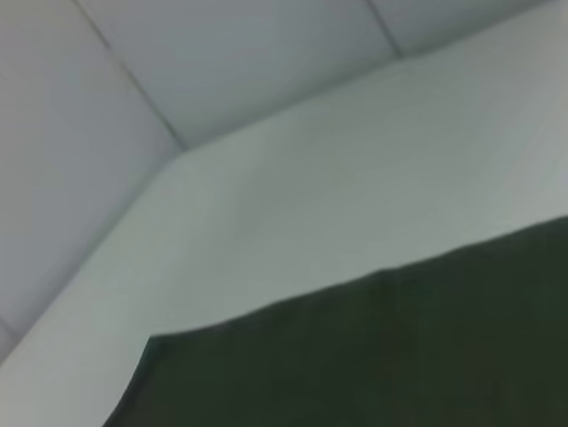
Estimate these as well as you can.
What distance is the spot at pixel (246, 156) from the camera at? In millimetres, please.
1085 millimetres.
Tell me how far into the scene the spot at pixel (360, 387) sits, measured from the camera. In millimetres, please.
555 millimetres.
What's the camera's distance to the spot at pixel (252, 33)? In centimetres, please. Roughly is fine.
111 centimetres.
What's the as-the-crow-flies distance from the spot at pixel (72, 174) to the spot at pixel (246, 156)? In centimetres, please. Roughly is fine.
23 centimetres.
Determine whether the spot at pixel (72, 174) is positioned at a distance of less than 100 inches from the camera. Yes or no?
Yes.
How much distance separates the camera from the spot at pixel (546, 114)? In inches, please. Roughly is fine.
28 inches.
